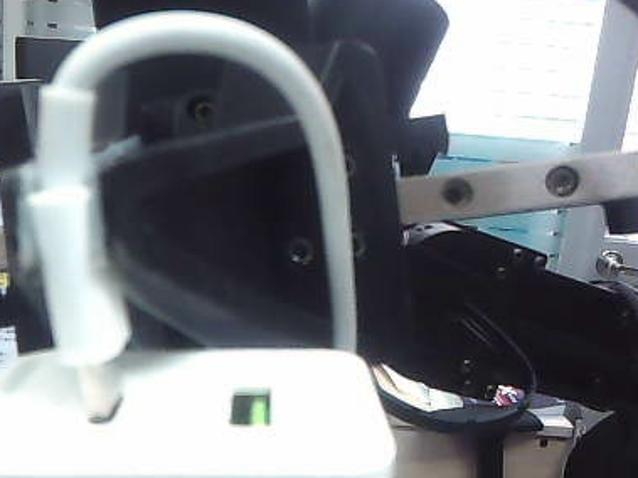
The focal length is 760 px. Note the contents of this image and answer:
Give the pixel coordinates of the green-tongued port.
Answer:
(249,411)

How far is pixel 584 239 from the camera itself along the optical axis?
1.99 m

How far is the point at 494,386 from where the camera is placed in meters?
0.26

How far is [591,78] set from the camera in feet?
6.24

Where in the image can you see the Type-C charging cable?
(214, 42)

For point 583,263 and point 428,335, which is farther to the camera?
point 583,263

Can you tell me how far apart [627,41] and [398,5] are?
1846 mm

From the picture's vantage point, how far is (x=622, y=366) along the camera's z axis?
29.5cm

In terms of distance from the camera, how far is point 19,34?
1840 mm

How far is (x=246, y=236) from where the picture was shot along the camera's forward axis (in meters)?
0.12

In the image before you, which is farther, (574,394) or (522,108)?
(522,108)

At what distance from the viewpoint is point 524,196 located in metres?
0.15

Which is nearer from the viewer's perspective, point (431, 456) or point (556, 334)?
point (556, 334)

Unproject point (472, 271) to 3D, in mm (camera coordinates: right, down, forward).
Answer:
(52, 11, 267)

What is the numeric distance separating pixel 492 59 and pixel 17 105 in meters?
1.83

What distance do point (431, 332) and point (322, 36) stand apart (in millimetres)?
104

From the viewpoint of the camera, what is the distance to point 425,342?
0.26 meters

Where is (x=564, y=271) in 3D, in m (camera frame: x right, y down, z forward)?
(0.624, 0.084, 2.006)

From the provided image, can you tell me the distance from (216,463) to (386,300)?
0.07m
